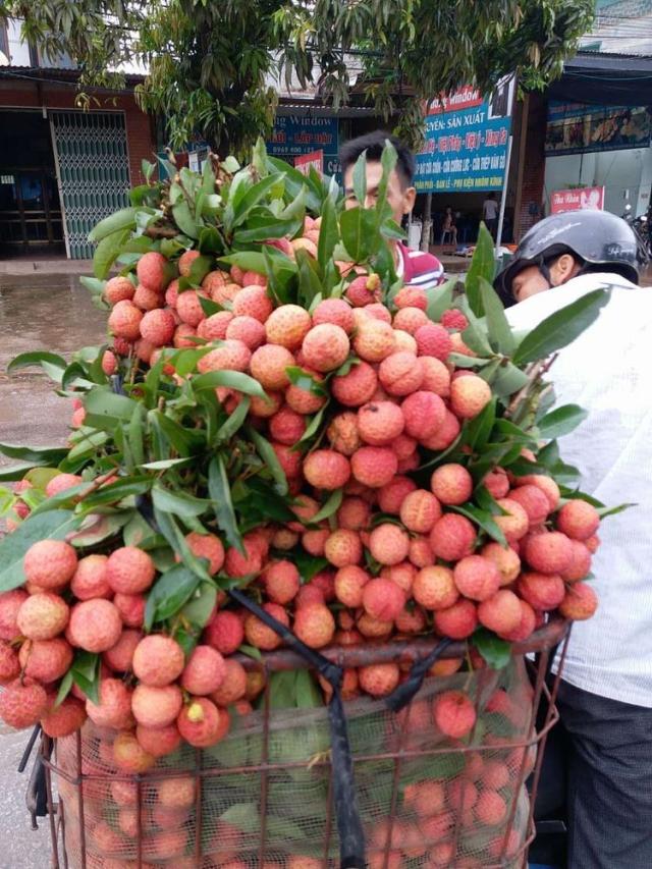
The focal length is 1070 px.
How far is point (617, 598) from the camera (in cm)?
179.1
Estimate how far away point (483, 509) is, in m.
1.50
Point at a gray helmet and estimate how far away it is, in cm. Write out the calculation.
Position in the image: (577, 240)
Edge pixels: (498, 274), (635, 235)
Size in the image = √((635 - 498)² + (274 - 235)²) = 142 px
True size ≈ 26.0 cm
Distance = focal length · true size / size in the image = 1070 · 26.0 / 142 = 195.9 cm
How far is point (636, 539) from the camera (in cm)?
178.9
